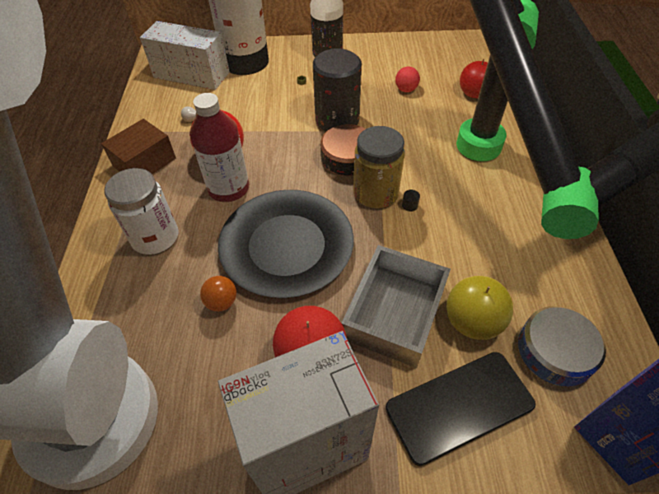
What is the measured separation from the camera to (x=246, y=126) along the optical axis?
2.619 feet

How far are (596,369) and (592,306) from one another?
10.6cm

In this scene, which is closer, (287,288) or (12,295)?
(12,295)

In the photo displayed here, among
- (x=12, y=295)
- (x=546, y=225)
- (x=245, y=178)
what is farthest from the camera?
(x=245, y=178)

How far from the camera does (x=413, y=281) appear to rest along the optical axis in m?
0.607

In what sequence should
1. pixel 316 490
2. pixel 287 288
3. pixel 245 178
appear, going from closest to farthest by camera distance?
pixel 316 490, pixel 287 288, pixel 245 178

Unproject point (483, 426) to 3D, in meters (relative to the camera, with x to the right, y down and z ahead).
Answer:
(0.158, 0.185, 0.494)

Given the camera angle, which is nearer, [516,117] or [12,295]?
[12,295]

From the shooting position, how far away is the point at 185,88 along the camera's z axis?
0.864 m

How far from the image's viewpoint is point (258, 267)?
0.623m

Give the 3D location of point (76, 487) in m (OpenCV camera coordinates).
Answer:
(-0.243, 0.230, 0.459)

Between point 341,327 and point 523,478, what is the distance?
23.2 centimetres

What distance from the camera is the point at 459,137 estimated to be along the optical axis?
739 millimetres

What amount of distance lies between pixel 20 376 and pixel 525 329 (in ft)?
1.589

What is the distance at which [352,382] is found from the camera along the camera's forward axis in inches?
14.20

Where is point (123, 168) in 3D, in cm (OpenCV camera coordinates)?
(-30.4, -11.6, 70.8)

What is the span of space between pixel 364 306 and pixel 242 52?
0.531 m

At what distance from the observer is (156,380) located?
1.764 ft

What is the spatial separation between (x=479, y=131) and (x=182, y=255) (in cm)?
46.2

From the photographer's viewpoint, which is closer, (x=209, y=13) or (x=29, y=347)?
(x=29, y=347)

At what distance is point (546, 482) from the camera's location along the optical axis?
470 mm

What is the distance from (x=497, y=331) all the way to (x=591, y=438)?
135 millimetres

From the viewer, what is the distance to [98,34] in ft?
8.184
